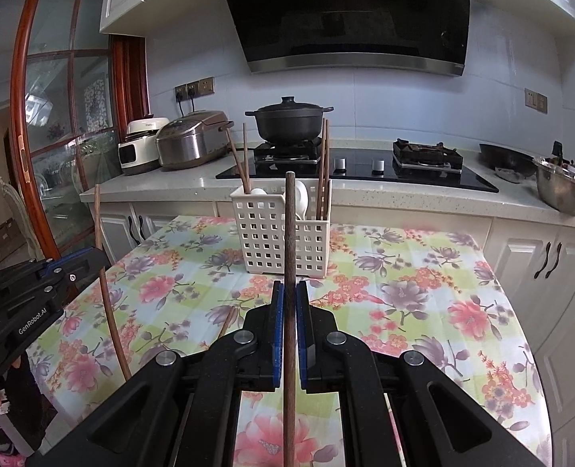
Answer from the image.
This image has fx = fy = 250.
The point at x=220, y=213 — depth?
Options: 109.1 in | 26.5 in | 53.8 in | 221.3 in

26.5 in

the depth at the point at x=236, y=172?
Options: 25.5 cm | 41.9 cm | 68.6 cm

68.6 cm

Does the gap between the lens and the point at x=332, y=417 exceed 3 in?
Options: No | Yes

Yes

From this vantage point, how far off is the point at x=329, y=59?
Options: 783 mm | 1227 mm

783 mm

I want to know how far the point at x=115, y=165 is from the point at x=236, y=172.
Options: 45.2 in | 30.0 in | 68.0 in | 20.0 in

45.2 in

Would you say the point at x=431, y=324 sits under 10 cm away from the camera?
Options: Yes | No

No

